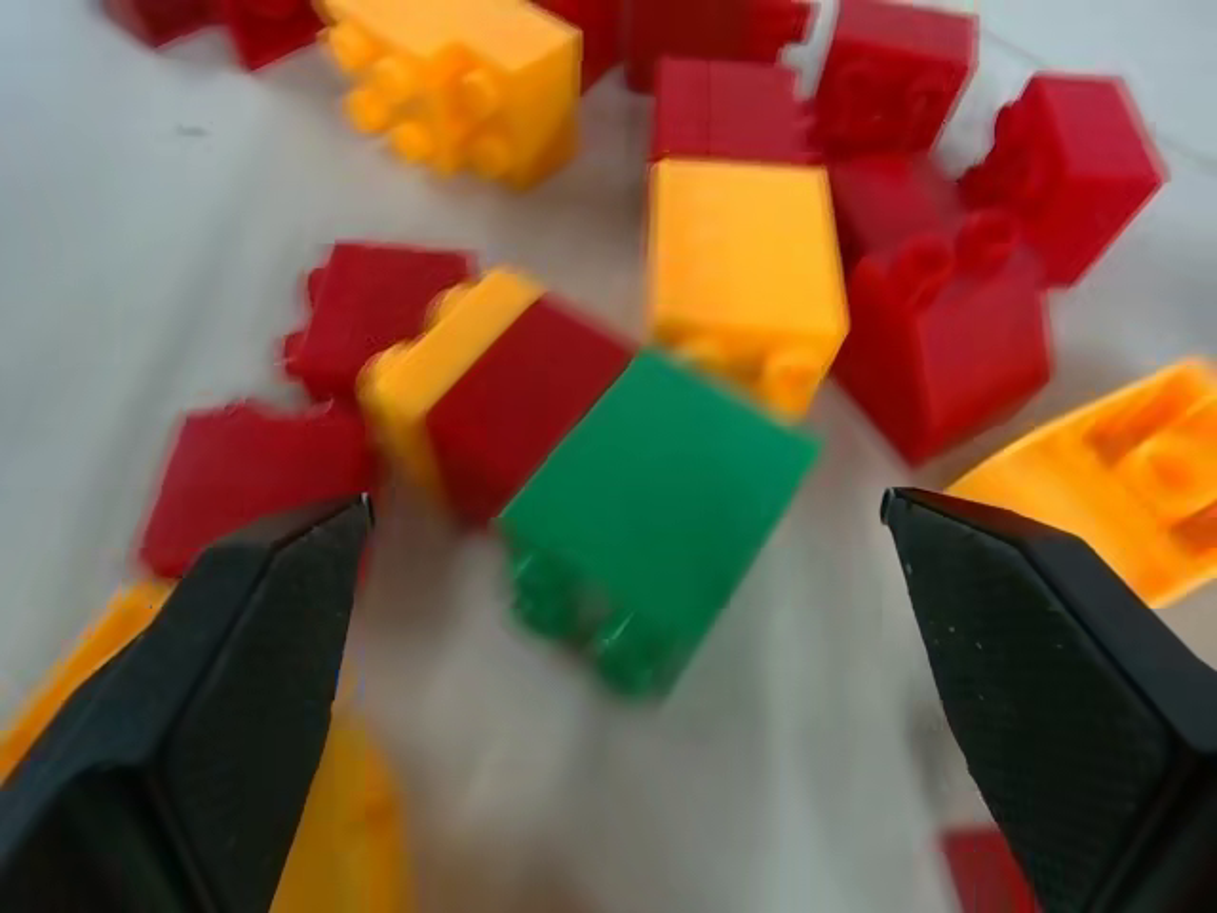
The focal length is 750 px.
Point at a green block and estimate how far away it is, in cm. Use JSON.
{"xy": [656, 503], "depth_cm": 9.9}
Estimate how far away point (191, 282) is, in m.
0.152
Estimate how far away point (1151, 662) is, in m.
0.061
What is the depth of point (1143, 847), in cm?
6.0
